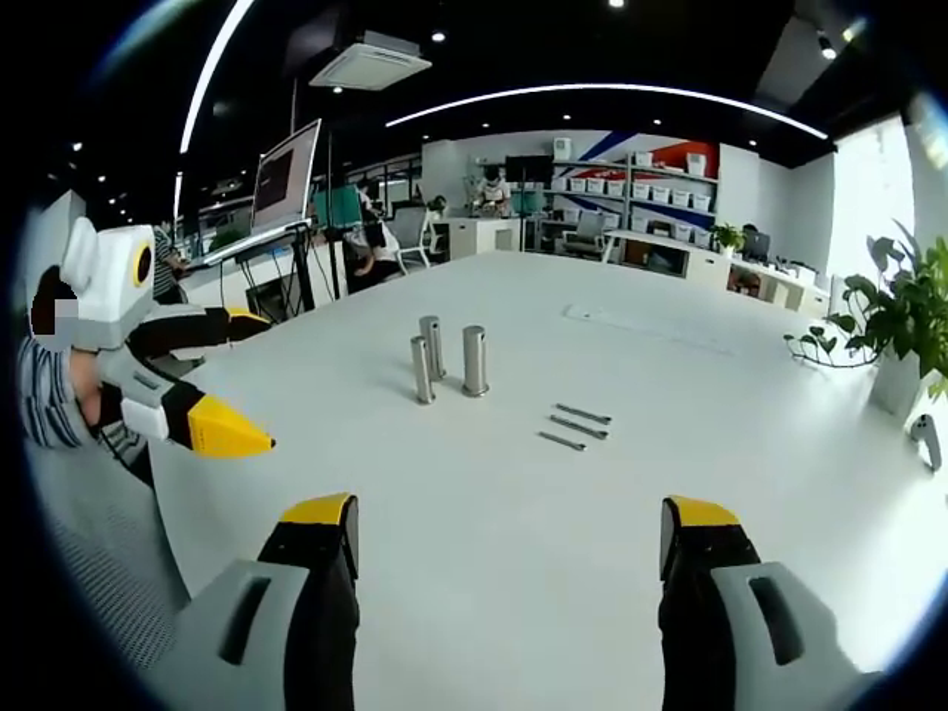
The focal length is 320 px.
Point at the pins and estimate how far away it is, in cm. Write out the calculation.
Pixel: (476, 362)
Edges: (475, 326), (475, 396)
Span in the image = 396 - 326 = 70 px
True span: about 6.7 cm
Distance from the camera = focal length * true span / span in the image = 320 * 6.7 / 70 = 30.6 cm
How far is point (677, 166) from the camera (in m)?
3.626
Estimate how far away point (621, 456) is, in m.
0.222
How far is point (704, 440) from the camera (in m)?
0.229
